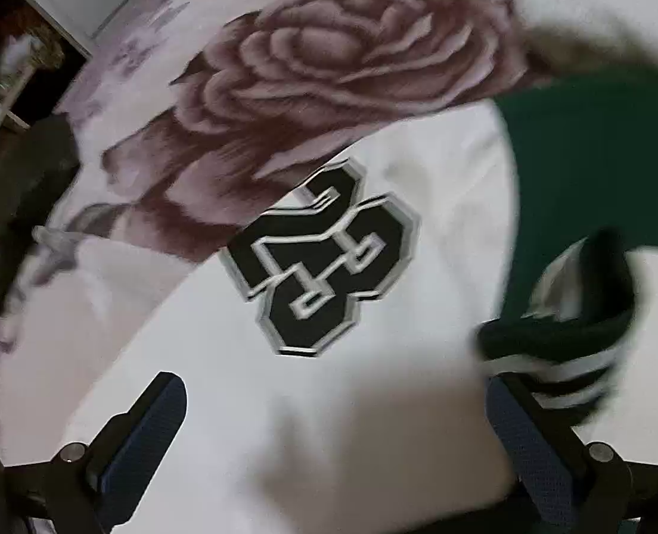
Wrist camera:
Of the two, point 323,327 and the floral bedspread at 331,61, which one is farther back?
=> floral bedspread at 331,61
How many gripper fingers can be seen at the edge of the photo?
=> Two gripper fingers can be seen.
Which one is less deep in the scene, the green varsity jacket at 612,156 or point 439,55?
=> green varsity jacket at 612,156
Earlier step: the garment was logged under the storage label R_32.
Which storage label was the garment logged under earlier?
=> The garment was logged under the storage label R_32.
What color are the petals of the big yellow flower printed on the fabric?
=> The big printed flower isn't yellow; it is a dusky purple-mauve.
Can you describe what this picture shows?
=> A white and dark green garment with a black patch and a striped cuff lies on flower-printed fabric, with two dark gripper fingers reaching in from the bottom of the view.
